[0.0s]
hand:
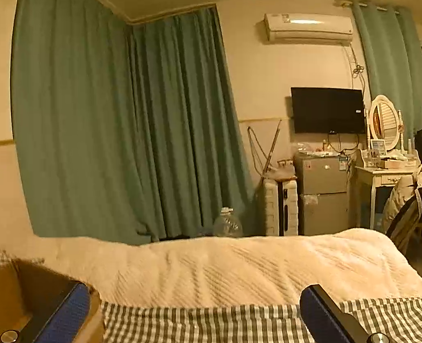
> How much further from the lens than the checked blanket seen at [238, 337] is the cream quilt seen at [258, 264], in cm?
18.4 cm
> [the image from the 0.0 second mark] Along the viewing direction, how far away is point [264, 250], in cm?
60.8 cm
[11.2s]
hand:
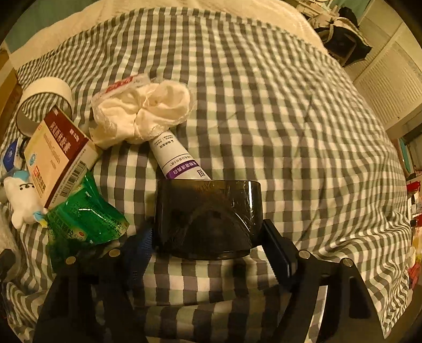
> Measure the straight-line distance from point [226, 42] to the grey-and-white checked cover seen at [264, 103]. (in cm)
12.3 cm
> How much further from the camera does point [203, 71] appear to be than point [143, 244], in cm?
8.5 cm
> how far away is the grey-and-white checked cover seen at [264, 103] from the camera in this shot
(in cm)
15.4 cm
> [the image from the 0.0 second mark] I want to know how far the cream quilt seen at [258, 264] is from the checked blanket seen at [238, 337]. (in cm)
20.9 cm
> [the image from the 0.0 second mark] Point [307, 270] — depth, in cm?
51.5 cm
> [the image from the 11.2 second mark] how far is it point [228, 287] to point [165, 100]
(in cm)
14.6 cm
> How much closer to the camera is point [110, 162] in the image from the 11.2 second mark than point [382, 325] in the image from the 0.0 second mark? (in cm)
19.9 cm
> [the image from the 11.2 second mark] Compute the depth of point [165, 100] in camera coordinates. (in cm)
11.7 cm
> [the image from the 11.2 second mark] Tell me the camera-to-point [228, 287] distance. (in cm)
9.5 cm
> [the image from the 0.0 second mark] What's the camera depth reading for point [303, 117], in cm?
219.2 cm
